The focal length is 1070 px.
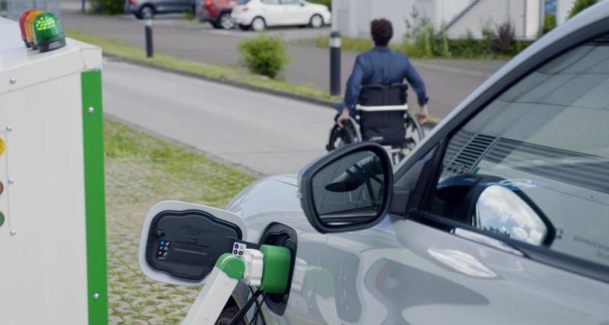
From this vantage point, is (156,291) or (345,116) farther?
(345,116)

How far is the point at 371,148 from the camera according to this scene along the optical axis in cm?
273

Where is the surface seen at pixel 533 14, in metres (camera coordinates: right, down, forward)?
(5.75, -3.71, 26.91)

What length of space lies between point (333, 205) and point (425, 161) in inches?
11.1

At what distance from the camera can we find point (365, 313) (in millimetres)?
2658

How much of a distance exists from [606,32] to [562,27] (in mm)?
139

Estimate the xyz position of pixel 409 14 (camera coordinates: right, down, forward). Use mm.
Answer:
(2895, -4075, 29375)

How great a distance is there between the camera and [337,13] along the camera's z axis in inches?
1330

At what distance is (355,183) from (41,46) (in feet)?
4.54

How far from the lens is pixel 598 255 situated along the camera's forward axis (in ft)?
6.94

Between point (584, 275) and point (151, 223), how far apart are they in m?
1.66

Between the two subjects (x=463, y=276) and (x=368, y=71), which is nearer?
(x=463, y=276)

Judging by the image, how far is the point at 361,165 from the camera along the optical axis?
110 inches

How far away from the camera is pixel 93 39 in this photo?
3322cm

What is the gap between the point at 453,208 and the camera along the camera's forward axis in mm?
2588

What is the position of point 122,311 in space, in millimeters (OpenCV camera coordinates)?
(-1032, 848, 6082)

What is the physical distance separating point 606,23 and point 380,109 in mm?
7761

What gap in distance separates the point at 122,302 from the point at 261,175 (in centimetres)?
451

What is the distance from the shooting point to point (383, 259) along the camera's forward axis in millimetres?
2635

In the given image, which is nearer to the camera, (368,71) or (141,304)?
(141,304)

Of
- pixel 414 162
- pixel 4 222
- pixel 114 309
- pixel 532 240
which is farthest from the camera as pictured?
pixel 114 309

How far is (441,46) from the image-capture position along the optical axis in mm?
27281

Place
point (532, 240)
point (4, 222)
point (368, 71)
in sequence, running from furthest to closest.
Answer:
1. point (368, 71)
2. point (4, 222)
3. point (532, 240)
